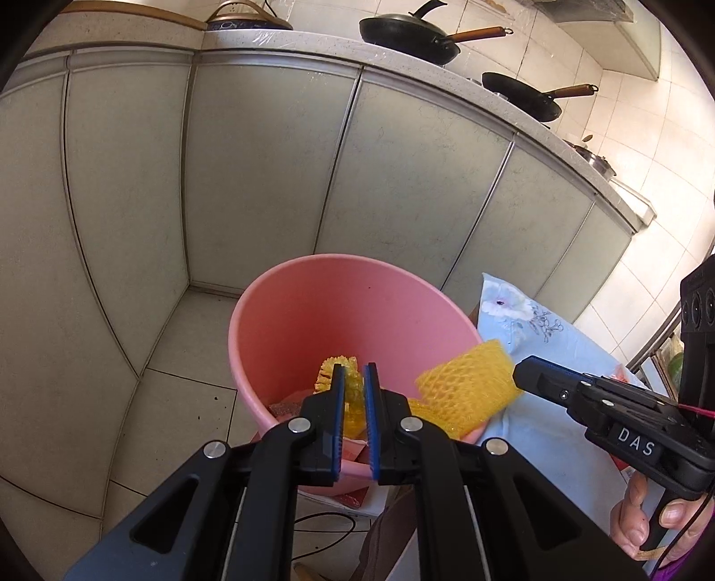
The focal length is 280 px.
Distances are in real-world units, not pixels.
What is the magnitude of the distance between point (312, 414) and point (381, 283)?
0.761 feet

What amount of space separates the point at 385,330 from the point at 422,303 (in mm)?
59

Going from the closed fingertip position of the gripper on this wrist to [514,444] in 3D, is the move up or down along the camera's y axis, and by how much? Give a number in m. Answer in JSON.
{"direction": "down", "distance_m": 0.082}

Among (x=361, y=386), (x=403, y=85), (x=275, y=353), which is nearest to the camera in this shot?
(x=361, y=386)

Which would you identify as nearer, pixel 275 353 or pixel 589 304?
pixel 275 353

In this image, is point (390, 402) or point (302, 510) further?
point (302, 510)

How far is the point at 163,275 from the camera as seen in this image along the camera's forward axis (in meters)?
0.58

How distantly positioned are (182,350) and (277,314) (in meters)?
0.56

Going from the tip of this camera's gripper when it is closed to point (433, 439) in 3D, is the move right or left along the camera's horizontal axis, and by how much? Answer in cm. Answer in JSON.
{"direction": "right", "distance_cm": 2.3}

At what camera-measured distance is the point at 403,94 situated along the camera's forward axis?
0.46m

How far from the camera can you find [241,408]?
0.59 metres

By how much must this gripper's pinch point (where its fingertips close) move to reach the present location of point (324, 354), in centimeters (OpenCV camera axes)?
(-4.0, 3.1, 22.2)

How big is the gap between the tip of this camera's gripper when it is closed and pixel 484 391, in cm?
8.6

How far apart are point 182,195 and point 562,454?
871 millimetres

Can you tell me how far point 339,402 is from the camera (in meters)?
0.10

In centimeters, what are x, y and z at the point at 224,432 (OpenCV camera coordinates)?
(-30.1, 29.7, 53.4)

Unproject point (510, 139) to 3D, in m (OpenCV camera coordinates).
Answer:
(0.383, -0.404, 0.513)

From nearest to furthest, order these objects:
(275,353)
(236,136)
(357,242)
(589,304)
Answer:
(275,353) → (236,136) → (357,242) → (589,304)

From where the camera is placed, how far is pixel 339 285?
303 mm

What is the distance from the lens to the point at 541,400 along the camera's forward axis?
0.737 feet

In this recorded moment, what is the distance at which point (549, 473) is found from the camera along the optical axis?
162 millimetres

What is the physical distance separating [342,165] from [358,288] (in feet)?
1.30

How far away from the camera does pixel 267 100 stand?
452mm

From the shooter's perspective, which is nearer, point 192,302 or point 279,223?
point 279,223

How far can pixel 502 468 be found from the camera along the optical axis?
5.7 centimetres

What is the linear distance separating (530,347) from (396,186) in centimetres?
48.2

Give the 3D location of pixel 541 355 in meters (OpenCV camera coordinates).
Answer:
(0.228, 0.064, 0.279)
